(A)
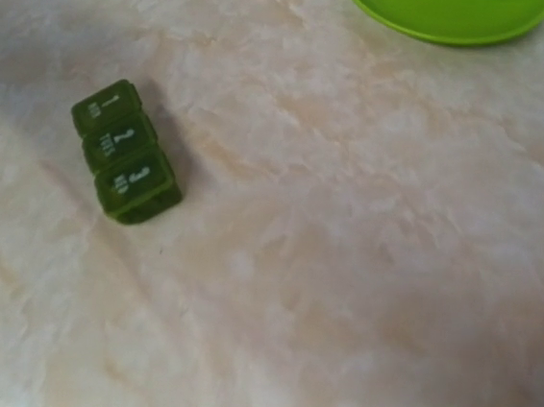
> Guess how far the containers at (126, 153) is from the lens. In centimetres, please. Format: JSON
{"result_cm": 25.9}
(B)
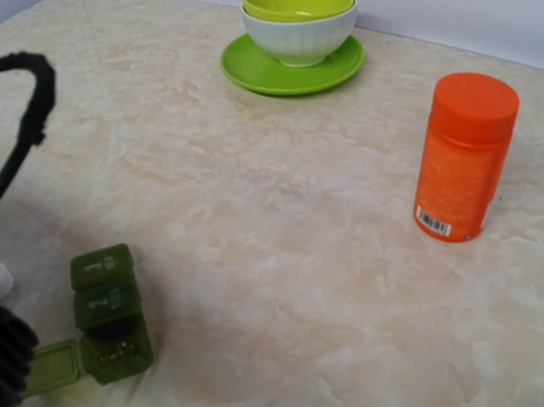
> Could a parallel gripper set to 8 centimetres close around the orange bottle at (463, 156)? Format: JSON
{"result": true}
